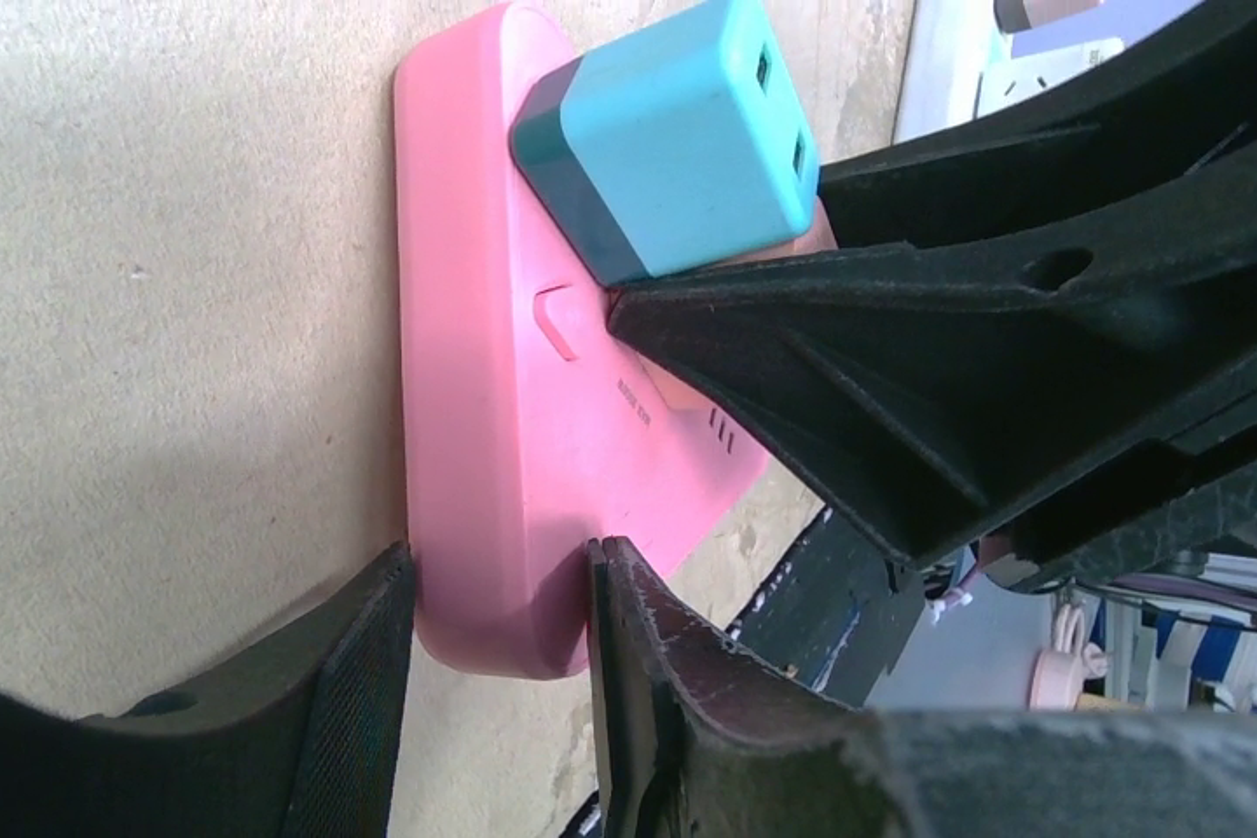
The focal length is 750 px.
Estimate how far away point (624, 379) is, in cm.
16.5
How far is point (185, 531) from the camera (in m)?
0.136
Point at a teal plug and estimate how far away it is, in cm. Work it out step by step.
Position in the image: (664, 142)
Edges: (540, 199), (797, 101)
Apparent span = √((797 − 540)² + (199 − 101)²) = 275 px
Physical span ≈ 4.9 cm
Depth = focal length × physical span / apparent span = 750 × 4.9 / 275 = 13.4 cm
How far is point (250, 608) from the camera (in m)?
0.146
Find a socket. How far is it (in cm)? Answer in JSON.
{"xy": [473, 439], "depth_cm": 14.0}
